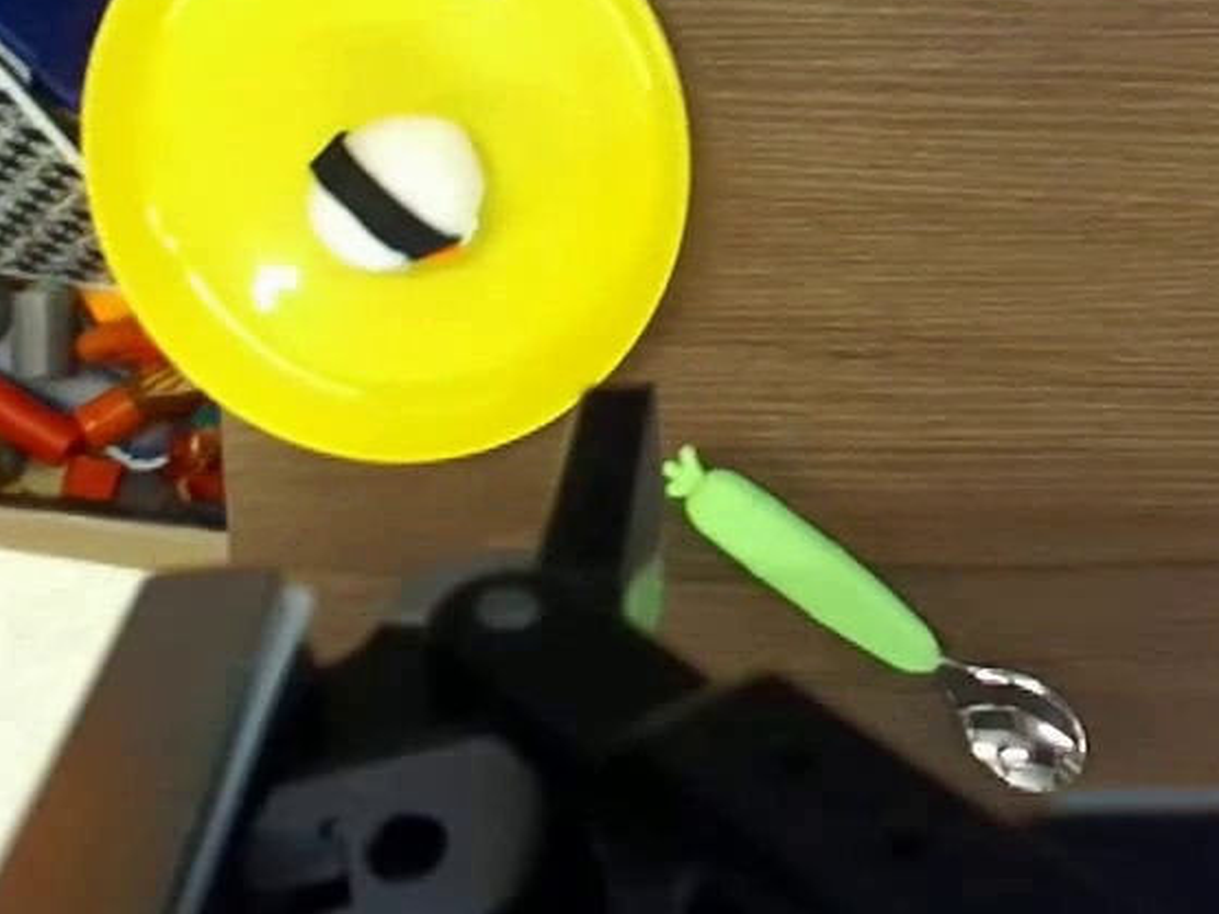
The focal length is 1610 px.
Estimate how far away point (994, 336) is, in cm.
47.5
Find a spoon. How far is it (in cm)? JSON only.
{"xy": [1022, 726], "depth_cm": 49.0}
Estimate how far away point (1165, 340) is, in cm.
46.8
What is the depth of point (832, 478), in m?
0.488
